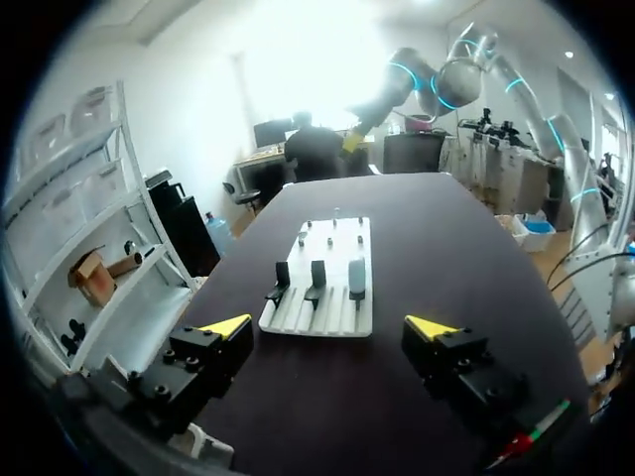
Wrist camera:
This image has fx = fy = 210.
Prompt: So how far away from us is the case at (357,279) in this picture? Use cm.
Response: roughly 26.4 cm

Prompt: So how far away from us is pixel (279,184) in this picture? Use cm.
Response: roughly 252.7 cm

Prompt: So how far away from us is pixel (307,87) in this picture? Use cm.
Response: roughly 223.8 cm

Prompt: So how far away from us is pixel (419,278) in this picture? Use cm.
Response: roughly 30.2 cm

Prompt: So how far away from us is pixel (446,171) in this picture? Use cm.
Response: roughly 228.2 cm

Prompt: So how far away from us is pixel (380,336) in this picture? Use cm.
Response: roughly 23.4 cm

